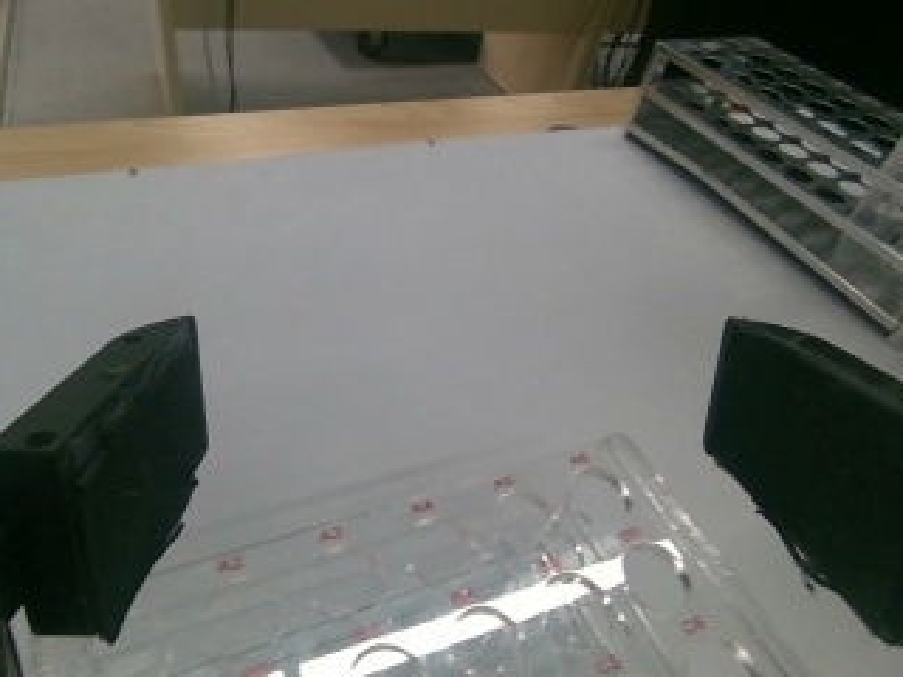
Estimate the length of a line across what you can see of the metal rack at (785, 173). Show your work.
Real span ≈ 11.1 cm
Edges: (771, 232), (874, 101)
Span in pixels = √((874 − 771)² + (232 − 101)²) = 167 px
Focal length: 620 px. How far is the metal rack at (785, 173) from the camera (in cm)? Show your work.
Depth = focal length × real span / span in pixels = 620 × 11.1 / 167 = 41.2 cm
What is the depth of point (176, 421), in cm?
8.4
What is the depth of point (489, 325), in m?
0.312
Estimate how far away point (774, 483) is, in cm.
8.8
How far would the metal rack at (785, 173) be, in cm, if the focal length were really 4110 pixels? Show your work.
Depth = focal length × real span / span in pixels = 4110 × 11.1 / 167 = 273.2 cm
